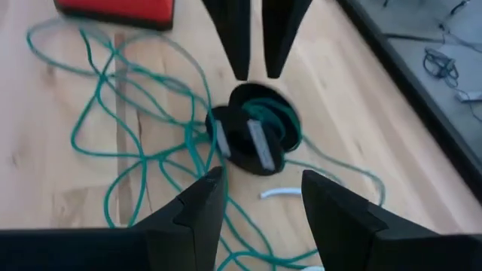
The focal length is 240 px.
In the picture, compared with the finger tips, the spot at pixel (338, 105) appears higher.
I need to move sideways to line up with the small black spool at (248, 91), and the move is 0.2 inches left.
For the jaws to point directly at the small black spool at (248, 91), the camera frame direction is up.
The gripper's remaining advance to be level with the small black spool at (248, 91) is 3.6 inches.
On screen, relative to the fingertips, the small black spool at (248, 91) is higher.
